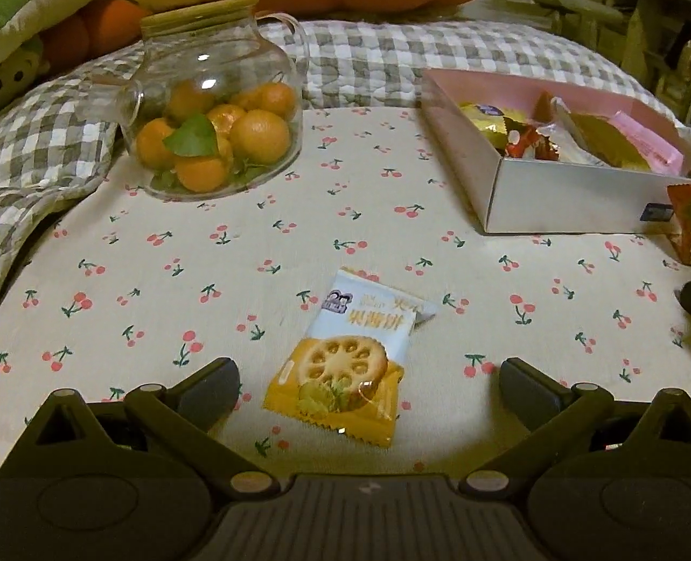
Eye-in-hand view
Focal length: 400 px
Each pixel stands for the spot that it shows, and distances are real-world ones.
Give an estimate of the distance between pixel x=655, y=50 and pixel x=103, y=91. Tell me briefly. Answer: The distance is about 2.602 meters.
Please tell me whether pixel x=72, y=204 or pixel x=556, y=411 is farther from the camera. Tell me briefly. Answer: Pixel x=72, y=204, by depth.
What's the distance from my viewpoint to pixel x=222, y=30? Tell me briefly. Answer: Somewhere near 0.211 meters.
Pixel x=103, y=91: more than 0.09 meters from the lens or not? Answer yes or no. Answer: Yes
